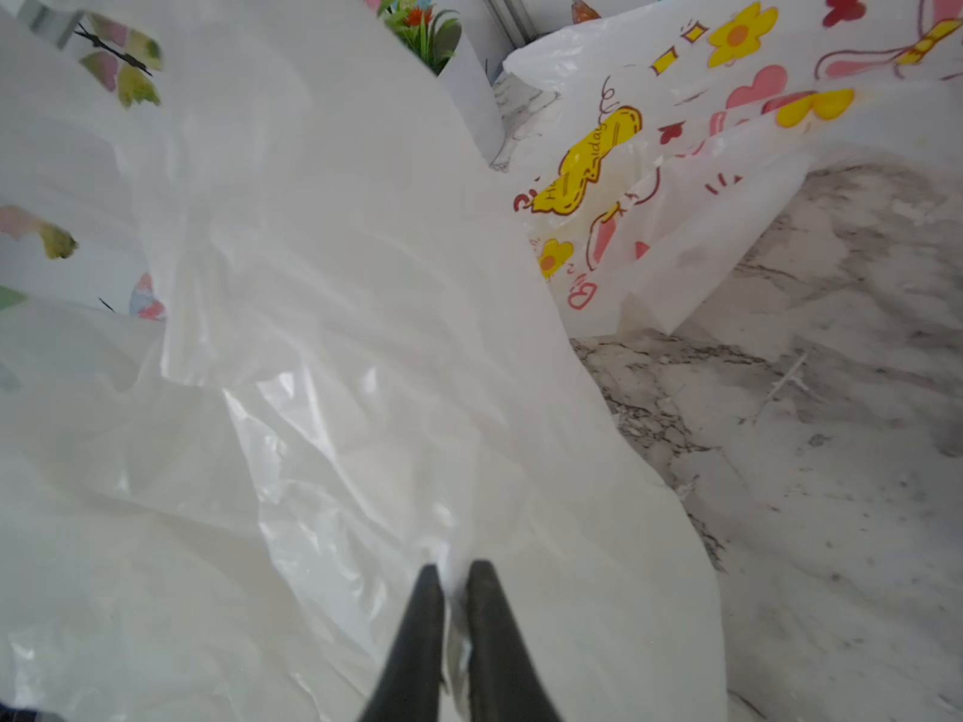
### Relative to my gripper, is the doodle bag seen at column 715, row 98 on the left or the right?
right

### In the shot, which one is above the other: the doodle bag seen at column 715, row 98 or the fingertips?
the doodle bag seen at column 715, row 98

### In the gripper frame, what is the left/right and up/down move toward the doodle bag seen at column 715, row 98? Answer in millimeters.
right by 163, up by 110

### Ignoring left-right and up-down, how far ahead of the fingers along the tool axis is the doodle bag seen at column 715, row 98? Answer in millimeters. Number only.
225

